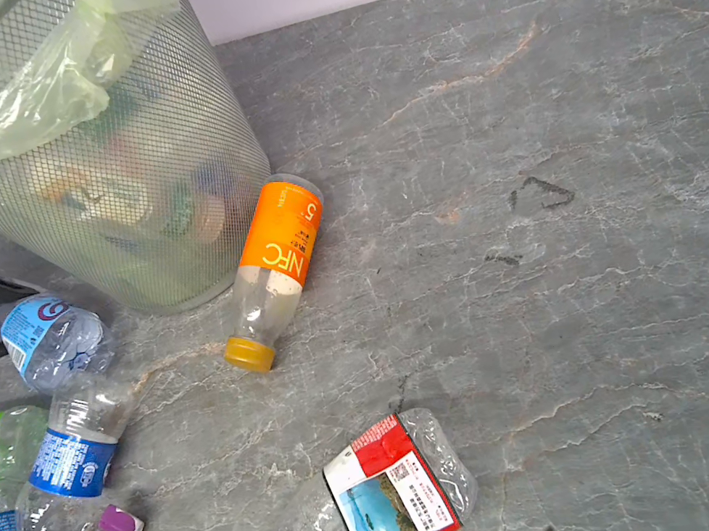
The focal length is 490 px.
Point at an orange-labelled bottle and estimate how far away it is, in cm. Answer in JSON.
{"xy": [277, 256], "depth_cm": 40.4}
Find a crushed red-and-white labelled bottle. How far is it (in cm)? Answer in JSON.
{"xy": [388, 500], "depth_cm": 31.0}
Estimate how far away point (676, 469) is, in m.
0.302
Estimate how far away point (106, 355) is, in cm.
49.2
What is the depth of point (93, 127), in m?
0.301
